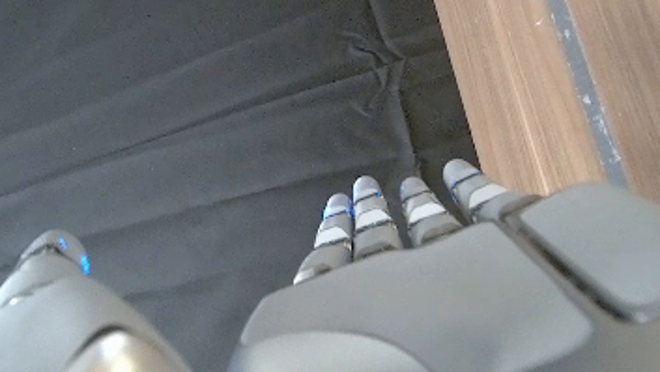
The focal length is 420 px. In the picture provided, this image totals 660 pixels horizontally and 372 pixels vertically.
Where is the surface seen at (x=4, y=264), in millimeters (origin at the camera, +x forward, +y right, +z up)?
(586, -471, -103)

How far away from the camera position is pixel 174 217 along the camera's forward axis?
560mm

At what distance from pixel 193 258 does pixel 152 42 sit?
296 millimetres

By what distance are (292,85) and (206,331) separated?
31.7cm

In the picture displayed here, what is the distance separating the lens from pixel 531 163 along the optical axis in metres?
0.353

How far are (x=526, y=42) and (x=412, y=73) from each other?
0.229m

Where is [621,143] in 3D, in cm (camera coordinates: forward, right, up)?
(22.6, 15.3, 2.2)

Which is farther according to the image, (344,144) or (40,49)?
(40,49)

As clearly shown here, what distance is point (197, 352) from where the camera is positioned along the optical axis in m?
0.545

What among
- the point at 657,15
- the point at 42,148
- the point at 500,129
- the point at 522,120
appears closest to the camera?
the point at 657,15

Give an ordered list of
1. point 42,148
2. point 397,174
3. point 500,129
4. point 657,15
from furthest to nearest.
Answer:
point 42,148
point 397,174
point 500,129
point 657,15

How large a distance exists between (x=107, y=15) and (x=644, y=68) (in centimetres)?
66.1

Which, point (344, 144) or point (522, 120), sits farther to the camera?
point (344, 144)

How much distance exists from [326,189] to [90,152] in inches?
13.75

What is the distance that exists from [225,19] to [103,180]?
0.895 feet

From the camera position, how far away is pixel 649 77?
0.629 feet

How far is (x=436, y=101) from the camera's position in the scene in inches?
20.47

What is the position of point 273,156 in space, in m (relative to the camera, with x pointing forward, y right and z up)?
(0.548, -0.076, 0.038)

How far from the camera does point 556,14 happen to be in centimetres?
25.3

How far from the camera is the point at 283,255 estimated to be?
539 mm

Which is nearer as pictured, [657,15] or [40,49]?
[657,15]

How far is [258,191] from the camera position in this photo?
548 millimetres

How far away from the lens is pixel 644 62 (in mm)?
192
